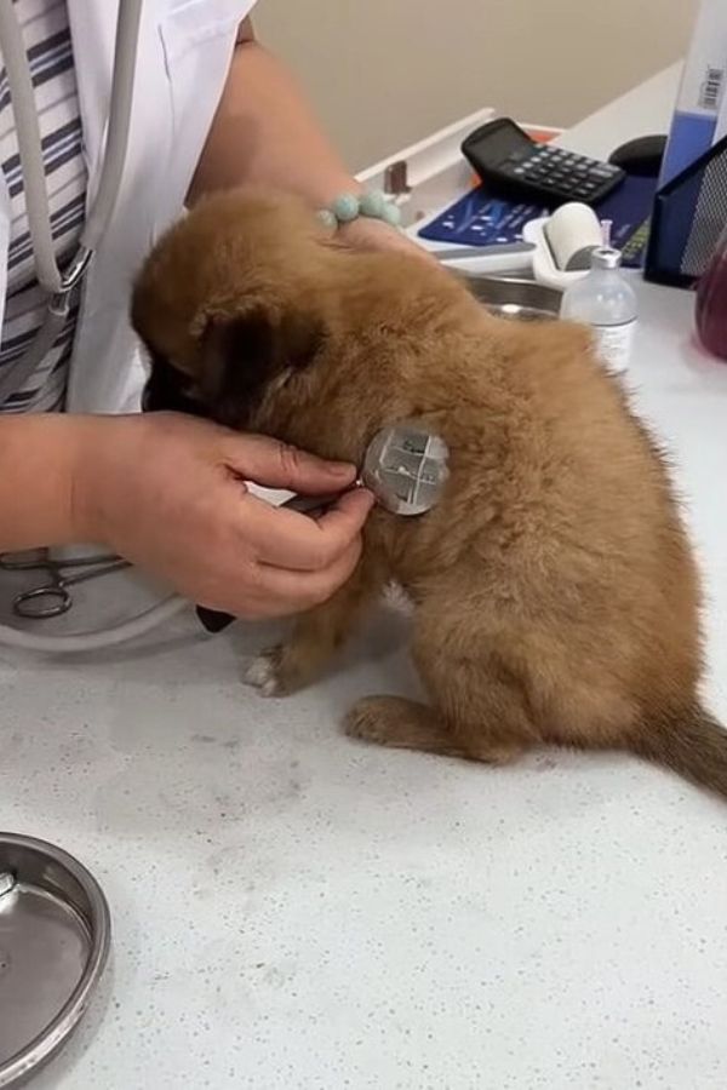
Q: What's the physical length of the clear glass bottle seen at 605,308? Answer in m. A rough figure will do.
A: 0.1 m
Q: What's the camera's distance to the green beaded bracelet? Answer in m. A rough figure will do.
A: 1.3 m
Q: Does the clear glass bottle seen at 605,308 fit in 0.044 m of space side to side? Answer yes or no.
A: no
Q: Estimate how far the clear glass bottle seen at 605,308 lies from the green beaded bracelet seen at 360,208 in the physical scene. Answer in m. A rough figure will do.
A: 0.2 m
